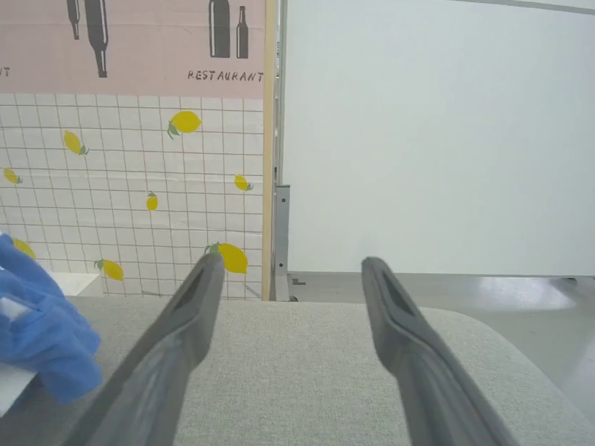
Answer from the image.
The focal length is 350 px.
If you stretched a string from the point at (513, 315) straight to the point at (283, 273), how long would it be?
Around 29.8 inches.
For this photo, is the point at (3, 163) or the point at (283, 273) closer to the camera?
The point at (3, 163).
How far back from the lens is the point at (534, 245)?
Around 46.8 inches.
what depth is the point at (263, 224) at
Around 36.4 inches.
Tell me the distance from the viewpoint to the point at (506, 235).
Around 46.1 inches.
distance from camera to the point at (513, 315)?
Around 45.1 inches.
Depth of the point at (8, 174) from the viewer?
Around 33.5 inches.
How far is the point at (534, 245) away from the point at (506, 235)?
Around 4.3 inches.
